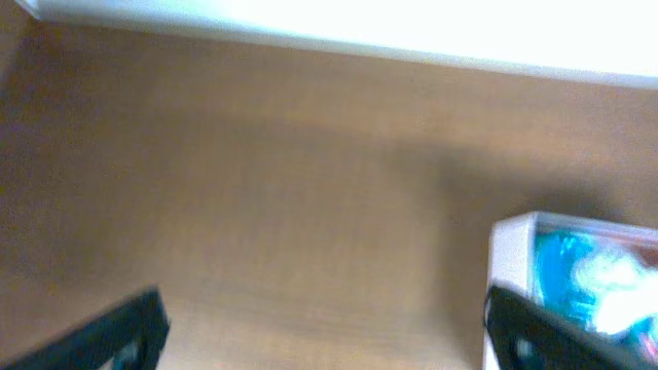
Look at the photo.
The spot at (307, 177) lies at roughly 46.9cm from the camera.
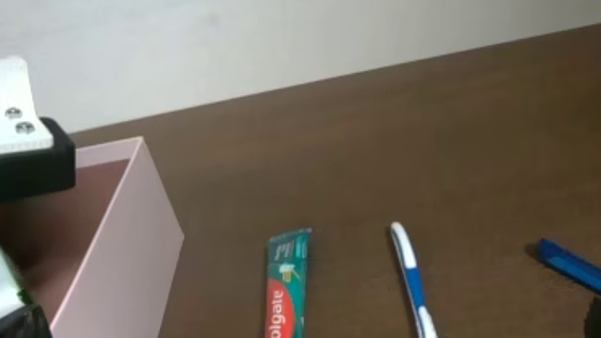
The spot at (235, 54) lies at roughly 60.7cm from the camera.
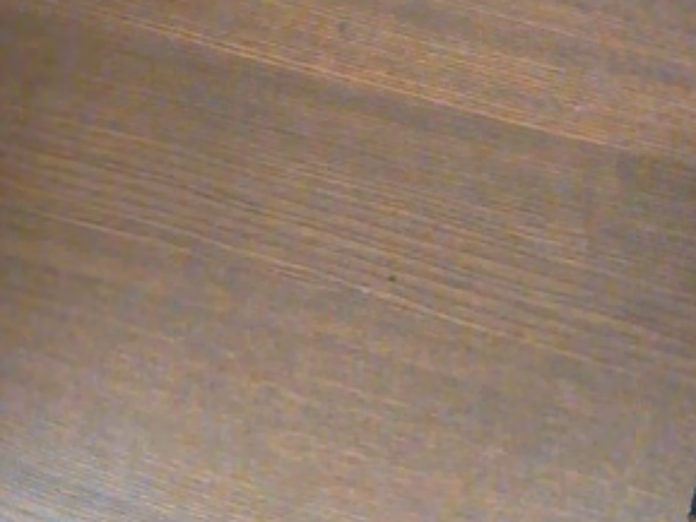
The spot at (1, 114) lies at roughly 42.0cm from the camera.
